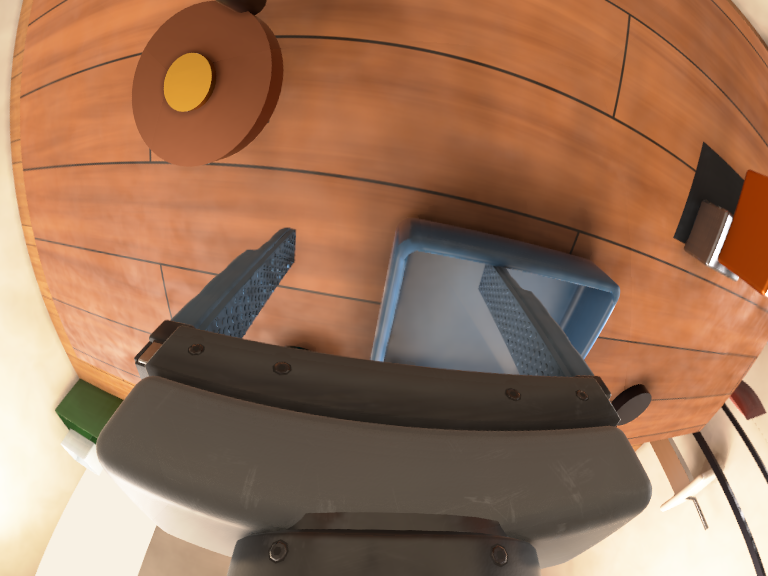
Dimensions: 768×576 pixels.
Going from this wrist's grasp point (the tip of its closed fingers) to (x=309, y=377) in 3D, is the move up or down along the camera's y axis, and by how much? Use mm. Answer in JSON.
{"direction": "down", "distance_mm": 40}

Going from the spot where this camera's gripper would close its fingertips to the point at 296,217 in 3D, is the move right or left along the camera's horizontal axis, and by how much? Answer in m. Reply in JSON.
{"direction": "left", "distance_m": 0.071}

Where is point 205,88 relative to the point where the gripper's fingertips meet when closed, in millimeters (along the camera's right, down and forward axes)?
(-98, -86, -84)

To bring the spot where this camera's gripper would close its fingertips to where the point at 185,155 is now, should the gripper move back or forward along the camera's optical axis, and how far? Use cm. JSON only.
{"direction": "back", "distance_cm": 6.1}

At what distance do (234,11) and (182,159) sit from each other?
9.0 centimetres

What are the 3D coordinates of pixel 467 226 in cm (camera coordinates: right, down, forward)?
(6.3, -4.6, 22.9)

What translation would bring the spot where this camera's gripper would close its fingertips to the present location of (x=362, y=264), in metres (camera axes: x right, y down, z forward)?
(-0.021, 0.001, 0.041)

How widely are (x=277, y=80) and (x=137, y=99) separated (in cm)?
9.5

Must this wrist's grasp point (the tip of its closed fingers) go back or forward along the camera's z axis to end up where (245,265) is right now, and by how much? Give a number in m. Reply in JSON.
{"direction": "back", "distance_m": 0.068}

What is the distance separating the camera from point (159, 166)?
8.19 inches

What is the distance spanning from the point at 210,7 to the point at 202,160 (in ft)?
0.300

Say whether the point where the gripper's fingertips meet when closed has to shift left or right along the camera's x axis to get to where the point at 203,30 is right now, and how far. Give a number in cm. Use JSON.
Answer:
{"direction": "left", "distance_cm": 10.2}

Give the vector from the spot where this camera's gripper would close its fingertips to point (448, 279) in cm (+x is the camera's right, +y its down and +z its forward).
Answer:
(4.6, 1.2, 3.6)

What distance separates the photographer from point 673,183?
191 millimetres

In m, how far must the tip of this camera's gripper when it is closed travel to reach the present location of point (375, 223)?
0.039

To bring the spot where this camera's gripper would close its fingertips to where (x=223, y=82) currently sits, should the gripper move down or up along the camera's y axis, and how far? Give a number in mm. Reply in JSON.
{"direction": "up", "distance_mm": 89}

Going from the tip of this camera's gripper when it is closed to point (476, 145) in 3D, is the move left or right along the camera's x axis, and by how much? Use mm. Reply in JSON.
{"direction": "right", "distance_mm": 60}

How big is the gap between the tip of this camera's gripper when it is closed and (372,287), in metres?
0.056

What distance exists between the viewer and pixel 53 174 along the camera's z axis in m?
0.201

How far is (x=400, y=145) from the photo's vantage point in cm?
20.2
